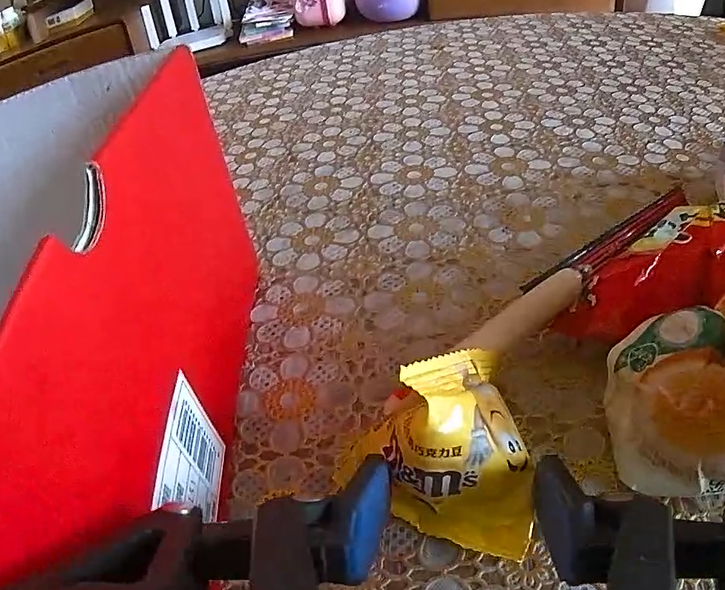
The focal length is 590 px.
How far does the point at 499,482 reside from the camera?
0.440 ft

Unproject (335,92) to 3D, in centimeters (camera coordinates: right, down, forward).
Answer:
(-2.2, -13.8, 39.1)

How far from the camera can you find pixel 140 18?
4.927 feet

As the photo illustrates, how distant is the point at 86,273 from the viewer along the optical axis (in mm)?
122

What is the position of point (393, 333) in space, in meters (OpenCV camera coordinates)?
(0.011, 0.014, 0.221)

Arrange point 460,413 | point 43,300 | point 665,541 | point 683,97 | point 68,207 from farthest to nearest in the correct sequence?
point 683,97 → point 68,207 → point 460,413 → point 43,300 → point 665,541

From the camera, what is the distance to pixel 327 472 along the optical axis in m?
0.182

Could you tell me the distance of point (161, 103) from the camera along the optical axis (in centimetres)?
16.8

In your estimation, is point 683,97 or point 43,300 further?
point 683,97

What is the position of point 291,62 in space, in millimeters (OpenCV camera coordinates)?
(-62, -187, 454)

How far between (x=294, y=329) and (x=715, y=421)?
15.5cm

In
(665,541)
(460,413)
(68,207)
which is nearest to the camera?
(665,541)

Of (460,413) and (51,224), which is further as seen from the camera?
(51,224)

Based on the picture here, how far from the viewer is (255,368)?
0.220 meters

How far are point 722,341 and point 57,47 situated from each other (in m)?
1.833

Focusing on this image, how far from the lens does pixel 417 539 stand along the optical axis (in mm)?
159

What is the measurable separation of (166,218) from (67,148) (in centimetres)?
8.9

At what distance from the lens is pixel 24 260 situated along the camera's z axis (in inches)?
9.91

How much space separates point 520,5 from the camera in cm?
136.8

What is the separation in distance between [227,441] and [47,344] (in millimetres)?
96

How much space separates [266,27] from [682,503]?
158.7 centimetres

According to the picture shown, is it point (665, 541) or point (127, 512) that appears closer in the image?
point (665, 541)

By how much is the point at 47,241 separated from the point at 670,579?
12.2 cm
